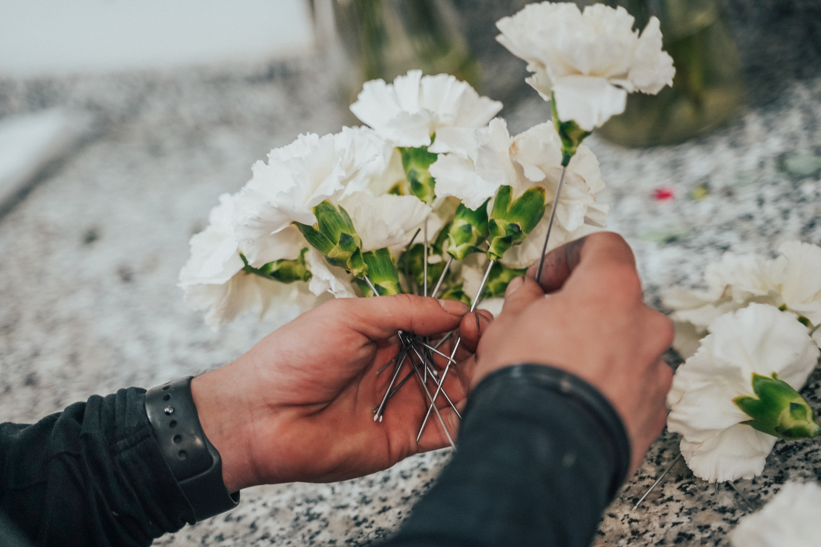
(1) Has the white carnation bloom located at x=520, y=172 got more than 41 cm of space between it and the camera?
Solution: No.
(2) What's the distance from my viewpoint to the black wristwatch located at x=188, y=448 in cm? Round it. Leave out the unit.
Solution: 33
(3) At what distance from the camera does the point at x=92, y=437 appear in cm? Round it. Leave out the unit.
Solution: 33
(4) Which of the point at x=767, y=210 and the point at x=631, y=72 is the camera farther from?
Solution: point at x=767, y=210
